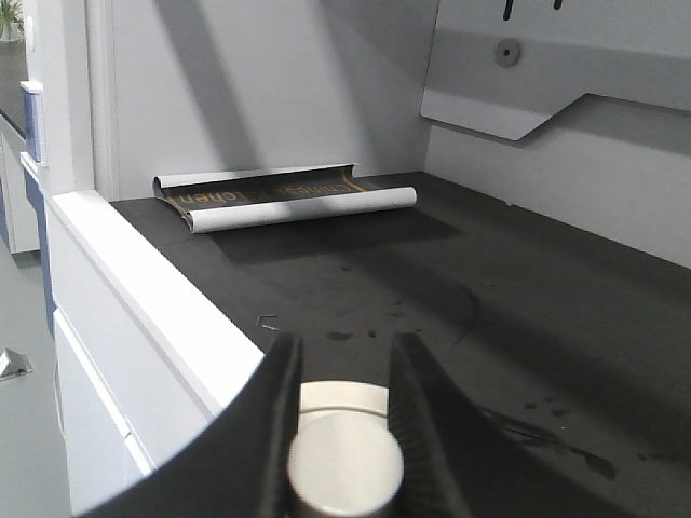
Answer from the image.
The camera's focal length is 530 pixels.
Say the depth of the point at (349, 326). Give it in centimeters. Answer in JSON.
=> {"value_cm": 58.2}
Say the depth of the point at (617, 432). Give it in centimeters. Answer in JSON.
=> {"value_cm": 47.2}
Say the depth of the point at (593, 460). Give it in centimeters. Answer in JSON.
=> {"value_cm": 43.5}
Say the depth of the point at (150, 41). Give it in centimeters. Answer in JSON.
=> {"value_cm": 80.3}
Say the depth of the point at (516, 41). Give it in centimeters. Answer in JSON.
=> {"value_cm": 101.1}
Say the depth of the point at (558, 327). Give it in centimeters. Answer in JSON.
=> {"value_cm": 63.8}
